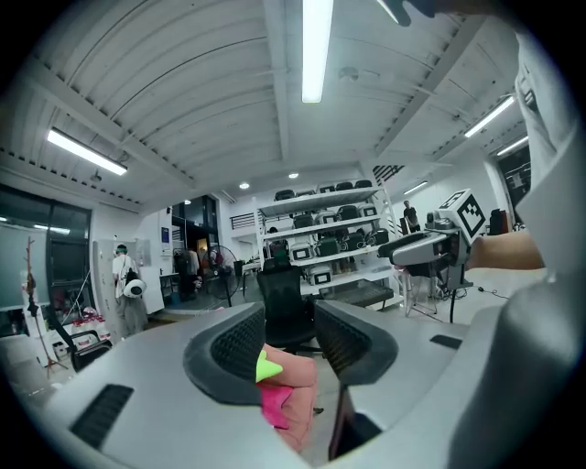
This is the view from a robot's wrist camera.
Operator: Depth of pixel (260, 157) from the viewer?
Options: 4.05 m | 0.68 m | 1.23 m | 2.23 m
Robot: 2.23 m
Operator: Next: pixel (239, 149) or pixel (224, 305), which is closer to the camera?
Options: pixel (224, 305) | pixel (239, 149)
Robot: pixel (239, 149)
Operator: How much distance separates the camera from pixel (279, 285)?
Options: 3.19 m | 13.66 m | 1.54 m | 6.60 m
Robot: 1.54 m
Operator: What depth does the camera see pixel (265, 155) at?
Options: 1.03 m | 2.21 m
Robot: 2.21 m
Operator: Can you tell how far pixel (280, 285) is from the camera?
Options: 2.36 m | 1.01 m | 0.66 m | 1.54 m
Robot: 1.54 m
Operator: What distance is there between pixel (265, 155) and pixel (224, 305)?
Options: 5.96 m | 3.06 m
Robot: 3.06 m
